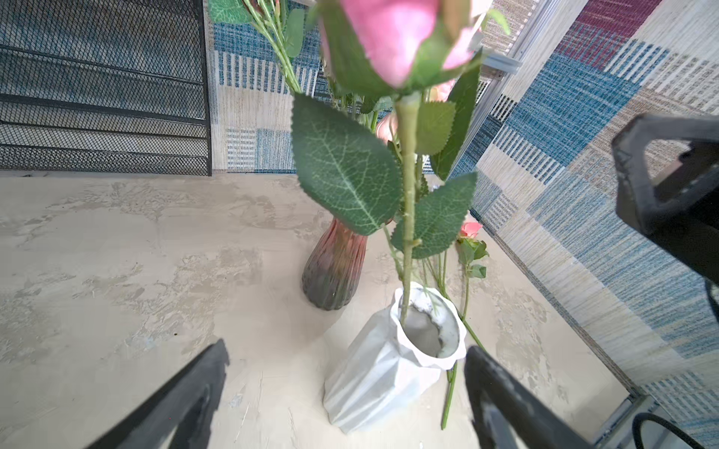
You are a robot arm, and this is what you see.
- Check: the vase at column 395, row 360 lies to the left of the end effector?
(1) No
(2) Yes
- (1)
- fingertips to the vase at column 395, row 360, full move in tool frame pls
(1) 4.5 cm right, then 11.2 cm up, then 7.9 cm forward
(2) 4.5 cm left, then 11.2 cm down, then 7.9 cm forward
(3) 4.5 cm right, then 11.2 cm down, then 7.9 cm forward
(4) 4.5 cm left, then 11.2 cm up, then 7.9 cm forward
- (3)
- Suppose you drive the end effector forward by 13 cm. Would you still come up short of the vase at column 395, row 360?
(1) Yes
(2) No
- (2)
